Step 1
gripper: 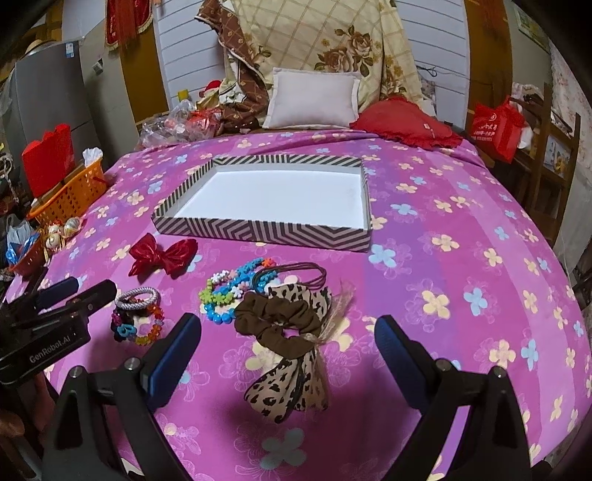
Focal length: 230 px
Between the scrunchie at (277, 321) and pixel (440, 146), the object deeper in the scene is pixel (440, 146).
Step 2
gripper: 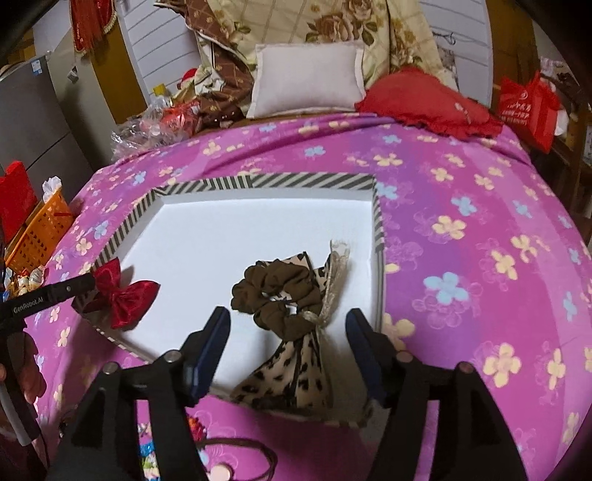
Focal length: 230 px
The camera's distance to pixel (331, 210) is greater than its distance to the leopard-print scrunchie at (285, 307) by 91 mm.
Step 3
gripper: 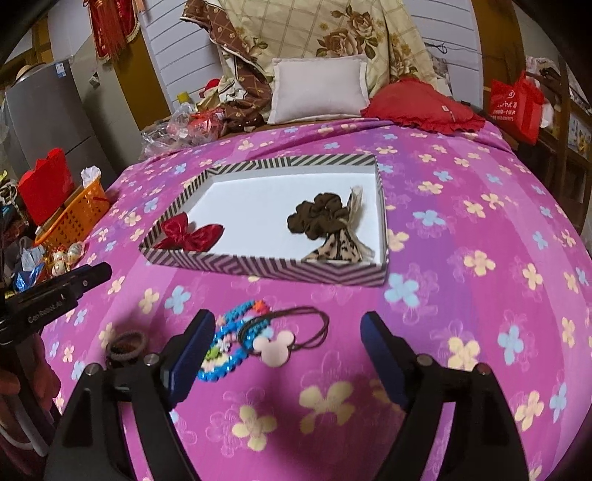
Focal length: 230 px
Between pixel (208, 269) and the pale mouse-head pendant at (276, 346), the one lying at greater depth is pixel (208, 269).
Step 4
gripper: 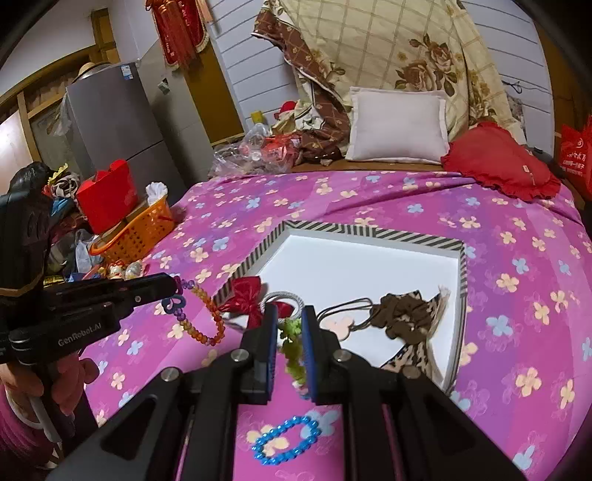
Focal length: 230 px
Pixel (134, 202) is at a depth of 603 mm.
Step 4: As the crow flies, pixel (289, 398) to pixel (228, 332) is 138 mm.
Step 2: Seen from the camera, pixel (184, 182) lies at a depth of 291 mm.
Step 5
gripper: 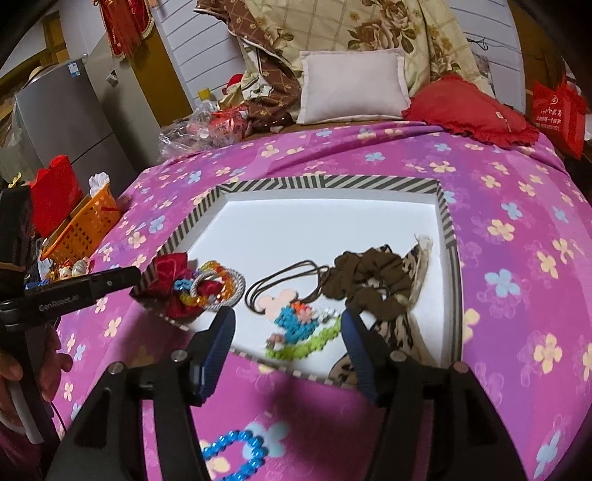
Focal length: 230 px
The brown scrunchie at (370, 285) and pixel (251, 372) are 119 mm apart.
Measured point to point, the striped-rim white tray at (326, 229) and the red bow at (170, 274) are 192 mm apart.
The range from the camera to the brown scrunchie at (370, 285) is 163 mm.
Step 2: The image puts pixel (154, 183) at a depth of 420 mm.
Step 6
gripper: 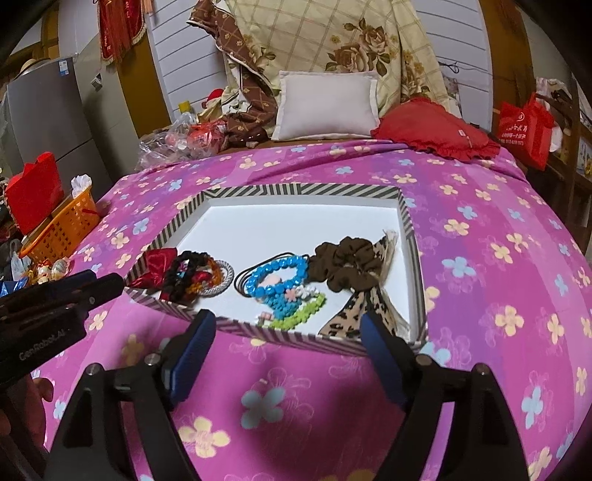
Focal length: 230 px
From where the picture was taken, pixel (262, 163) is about 507 mm away.
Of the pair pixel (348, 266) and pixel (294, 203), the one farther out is pixel (294, 203).
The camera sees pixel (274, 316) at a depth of 201 mm.
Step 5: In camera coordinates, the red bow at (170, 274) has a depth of 248 mm.
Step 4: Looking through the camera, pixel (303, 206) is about 539 mm away.
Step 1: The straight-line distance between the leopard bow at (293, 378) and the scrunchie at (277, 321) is 51 mm.
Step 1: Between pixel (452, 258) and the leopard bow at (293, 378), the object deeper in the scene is pixel (452, 258).
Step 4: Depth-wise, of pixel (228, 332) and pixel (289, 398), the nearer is pixel (289, 398).
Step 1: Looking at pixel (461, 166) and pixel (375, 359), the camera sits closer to pixel (375, 359).
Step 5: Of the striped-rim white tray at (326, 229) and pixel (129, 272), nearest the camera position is pixel (129, 272).
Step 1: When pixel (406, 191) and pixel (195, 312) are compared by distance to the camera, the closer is pixel (195, 312).
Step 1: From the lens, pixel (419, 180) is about 397 mm away.
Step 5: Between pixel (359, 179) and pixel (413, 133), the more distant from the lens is pixel (413, 133).
